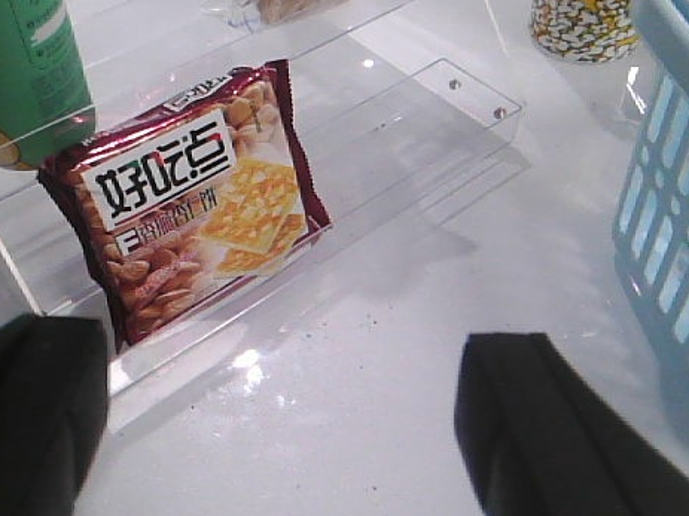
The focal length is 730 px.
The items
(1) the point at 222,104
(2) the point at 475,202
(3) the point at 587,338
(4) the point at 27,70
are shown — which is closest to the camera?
(4) the point at 27,70

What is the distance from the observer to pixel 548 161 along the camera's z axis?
523mm

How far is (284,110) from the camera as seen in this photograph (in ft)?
1.325

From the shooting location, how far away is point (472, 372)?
0.107 m

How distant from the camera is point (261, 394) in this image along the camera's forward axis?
15.93 inches

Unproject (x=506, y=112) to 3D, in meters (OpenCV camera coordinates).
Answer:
(0.122, -0.110, 0.555)

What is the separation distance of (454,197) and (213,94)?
19.6 centimetres

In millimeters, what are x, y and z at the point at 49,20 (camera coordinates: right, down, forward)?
(-135, -109, 321)

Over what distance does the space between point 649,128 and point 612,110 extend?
176mm

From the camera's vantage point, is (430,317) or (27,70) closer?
(27,70)

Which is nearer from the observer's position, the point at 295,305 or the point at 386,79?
the point at 295,305

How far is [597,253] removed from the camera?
47.2cm

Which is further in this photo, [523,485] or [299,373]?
[299,373]

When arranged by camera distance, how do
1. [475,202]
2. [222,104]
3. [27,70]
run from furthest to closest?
[475,202]
[222,104]
[27,70]

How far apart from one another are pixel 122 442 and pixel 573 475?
0.342 metres

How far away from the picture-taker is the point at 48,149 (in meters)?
0.358

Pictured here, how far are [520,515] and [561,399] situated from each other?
0.052 ft

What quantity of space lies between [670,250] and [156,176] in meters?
0.265

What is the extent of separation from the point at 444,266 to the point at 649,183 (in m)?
0.126

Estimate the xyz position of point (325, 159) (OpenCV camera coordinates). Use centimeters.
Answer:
(-1.4, -7.1, 52.1)

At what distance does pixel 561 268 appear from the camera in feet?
1.522

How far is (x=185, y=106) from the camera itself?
36.9cm

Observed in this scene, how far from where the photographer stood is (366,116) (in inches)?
21.74
